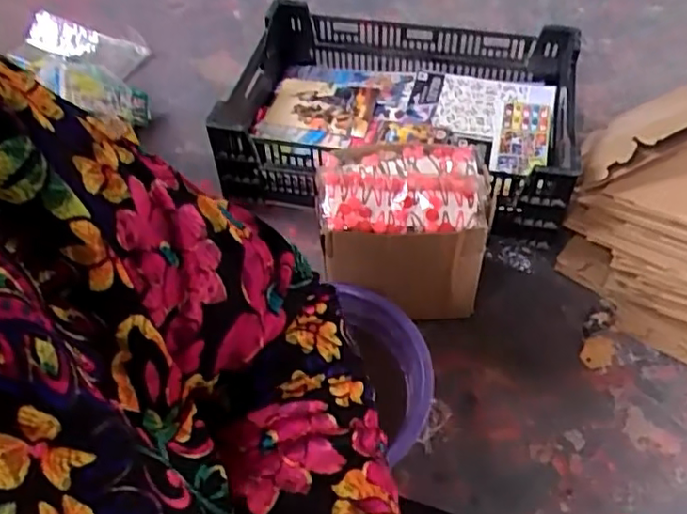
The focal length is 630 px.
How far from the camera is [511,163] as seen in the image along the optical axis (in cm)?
113.6

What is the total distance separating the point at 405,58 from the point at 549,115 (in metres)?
0.367

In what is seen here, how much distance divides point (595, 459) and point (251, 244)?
739 millimetres

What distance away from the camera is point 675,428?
2.923 ft

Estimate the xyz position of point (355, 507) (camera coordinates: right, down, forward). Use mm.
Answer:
(5, 99, 249)

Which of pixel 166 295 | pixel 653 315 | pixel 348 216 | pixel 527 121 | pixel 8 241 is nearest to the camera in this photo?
pixel 8 241

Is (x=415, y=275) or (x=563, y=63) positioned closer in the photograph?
(x=415, y=275)

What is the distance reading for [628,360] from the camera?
0.931 m

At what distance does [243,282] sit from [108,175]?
7.6 cm

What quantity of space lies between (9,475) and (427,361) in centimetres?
68.6

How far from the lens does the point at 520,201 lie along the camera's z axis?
101.7cm

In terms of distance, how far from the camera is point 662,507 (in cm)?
82.7

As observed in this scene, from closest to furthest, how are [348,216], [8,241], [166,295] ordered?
[8,241], [166,295], [348,216]

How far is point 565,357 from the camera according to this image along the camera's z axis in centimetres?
93.8

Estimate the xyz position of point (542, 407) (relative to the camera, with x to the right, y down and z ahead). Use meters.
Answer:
(0.286, 0.216, 0.903)

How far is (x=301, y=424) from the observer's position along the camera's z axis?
0.904 feet

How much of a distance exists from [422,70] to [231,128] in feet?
1.539

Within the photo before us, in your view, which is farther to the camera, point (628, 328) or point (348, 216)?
point (628, 328)

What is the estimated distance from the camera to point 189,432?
26.2 cm

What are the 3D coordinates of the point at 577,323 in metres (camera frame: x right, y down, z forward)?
(0.357, 0.102, 0.956)

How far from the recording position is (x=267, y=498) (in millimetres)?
251

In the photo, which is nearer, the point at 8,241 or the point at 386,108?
the point at 8,241

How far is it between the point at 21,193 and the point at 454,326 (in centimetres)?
86.8
